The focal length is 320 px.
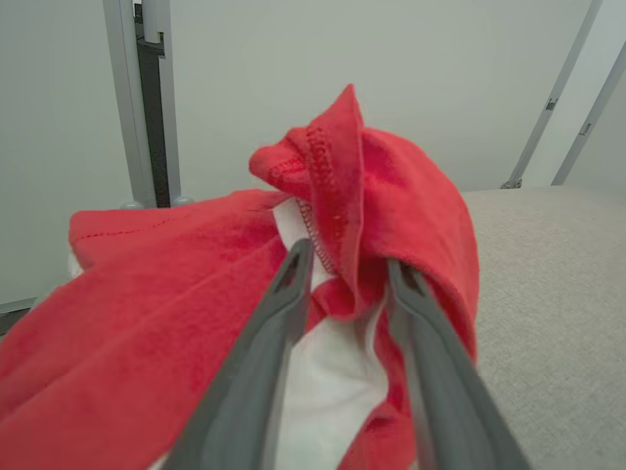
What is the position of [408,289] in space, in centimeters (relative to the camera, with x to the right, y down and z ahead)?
(2.6, 1.5, 8.4)

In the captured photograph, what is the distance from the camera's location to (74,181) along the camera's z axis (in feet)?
1.694

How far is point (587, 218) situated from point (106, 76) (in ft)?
2.423

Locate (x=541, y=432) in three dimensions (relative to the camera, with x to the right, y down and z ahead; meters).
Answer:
(0.134, 0.117, 0.170)

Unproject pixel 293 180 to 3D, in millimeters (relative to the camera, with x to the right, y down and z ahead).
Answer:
(-7, -20, 117)

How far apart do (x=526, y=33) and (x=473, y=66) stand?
16.9cm

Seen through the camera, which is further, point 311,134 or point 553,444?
point 553,444

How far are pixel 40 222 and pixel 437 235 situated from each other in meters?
0.629

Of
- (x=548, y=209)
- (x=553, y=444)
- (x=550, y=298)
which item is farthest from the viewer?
(x=548, y=209)

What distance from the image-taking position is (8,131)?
44.7 centimetres

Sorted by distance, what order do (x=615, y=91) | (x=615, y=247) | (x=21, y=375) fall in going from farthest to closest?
(x=615, y=91)
(x=615, y=247)
(x=21, y=375)

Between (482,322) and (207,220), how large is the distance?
0.213 m

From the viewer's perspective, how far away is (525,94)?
814 millimetres

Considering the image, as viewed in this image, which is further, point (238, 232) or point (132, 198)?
point (132, 198)

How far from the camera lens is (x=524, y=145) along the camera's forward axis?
0.952 m

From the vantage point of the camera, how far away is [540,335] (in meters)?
0.232

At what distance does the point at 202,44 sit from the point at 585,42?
97.7cm

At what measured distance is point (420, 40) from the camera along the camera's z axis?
1.980ft

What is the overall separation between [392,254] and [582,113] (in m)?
1.086

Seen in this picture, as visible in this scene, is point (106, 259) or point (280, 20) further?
point (280, 20)

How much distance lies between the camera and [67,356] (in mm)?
102

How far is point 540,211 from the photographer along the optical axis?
1.463ft

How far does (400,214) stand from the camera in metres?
0.096
